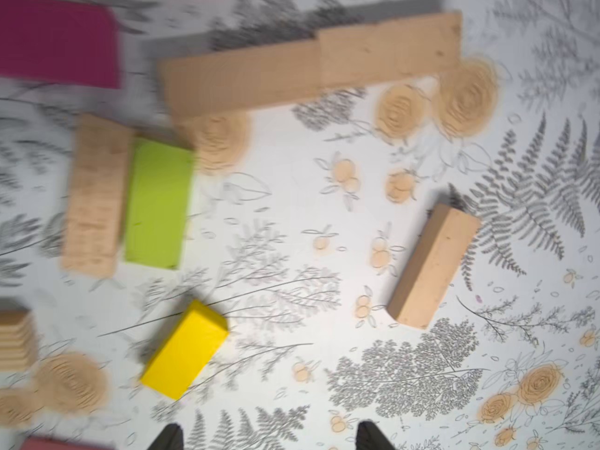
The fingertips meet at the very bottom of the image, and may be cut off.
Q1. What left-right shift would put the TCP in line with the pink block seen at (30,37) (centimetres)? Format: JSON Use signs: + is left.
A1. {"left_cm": 9.8}

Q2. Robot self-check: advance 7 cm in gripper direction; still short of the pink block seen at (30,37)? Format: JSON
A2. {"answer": true}

